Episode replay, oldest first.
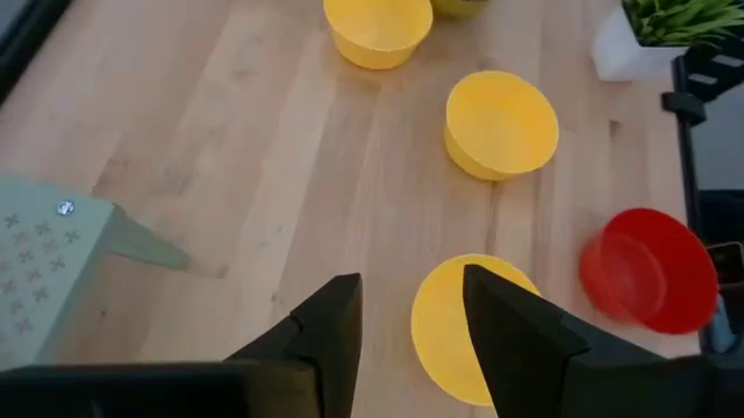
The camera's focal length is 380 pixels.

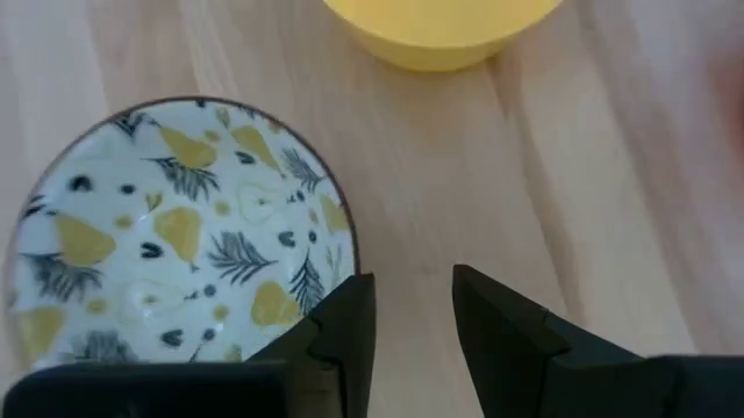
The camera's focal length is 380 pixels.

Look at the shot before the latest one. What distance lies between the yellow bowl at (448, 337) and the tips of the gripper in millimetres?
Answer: 255 mm
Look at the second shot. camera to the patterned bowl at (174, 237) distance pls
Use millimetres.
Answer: 164 mm
